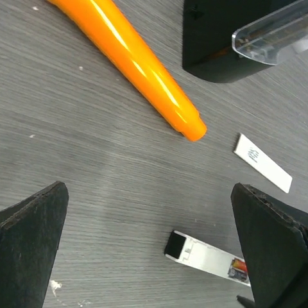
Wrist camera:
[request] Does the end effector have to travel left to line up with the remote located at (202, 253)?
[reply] nope
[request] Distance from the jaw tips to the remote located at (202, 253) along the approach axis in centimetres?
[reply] around 3.1 centimeters
